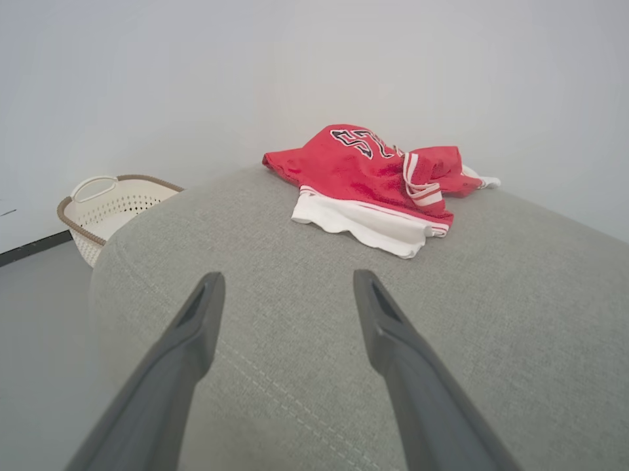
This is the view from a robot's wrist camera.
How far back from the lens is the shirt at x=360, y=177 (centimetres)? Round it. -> It's 39 centimetres away.
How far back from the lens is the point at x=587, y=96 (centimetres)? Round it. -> It's 57 centimetres away.
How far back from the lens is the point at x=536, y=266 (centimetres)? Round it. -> It's 33 centimetres away.
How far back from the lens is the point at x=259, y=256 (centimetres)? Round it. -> It's 31 centimetres away.
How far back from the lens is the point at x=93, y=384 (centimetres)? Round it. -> It's 51 centimetres away.
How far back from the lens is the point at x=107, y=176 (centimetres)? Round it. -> It's 75 centimetres away.
